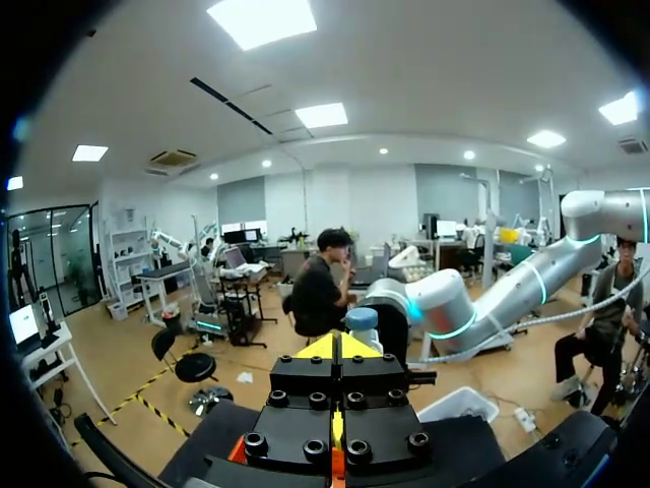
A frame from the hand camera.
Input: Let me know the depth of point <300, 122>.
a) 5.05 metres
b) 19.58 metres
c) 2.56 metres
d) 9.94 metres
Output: c
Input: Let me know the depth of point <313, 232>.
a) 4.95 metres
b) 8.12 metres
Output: a
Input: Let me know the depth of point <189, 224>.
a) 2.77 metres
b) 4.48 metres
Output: b
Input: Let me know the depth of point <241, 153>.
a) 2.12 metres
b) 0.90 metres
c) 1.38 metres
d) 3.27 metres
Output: d
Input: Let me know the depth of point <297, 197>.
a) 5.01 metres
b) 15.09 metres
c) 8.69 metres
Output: a
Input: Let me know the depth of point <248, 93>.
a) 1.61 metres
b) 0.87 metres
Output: a
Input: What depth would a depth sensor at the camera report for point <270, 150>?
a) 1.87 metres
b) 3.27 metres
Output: b
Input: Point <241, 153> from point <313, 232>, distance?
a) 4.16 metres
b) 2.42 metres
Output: b
